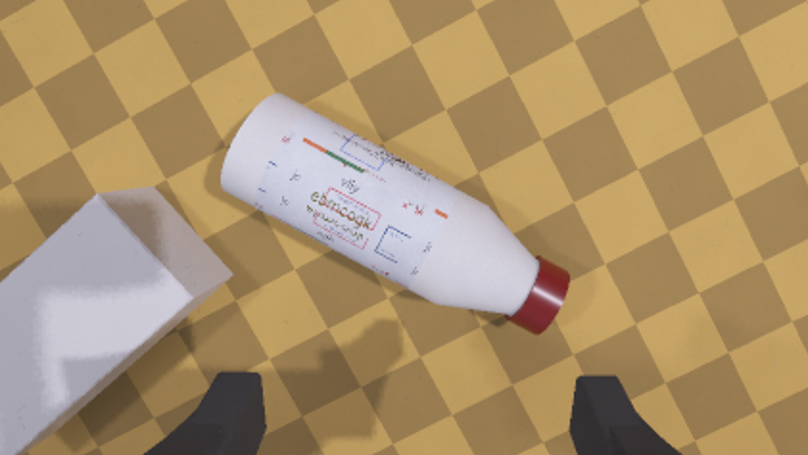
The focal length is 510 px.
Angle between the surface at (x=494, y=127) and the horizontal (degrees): 0
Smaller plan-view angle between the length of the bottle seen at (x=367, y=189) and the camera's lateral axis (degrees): 28
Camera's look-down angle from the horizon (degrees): 80
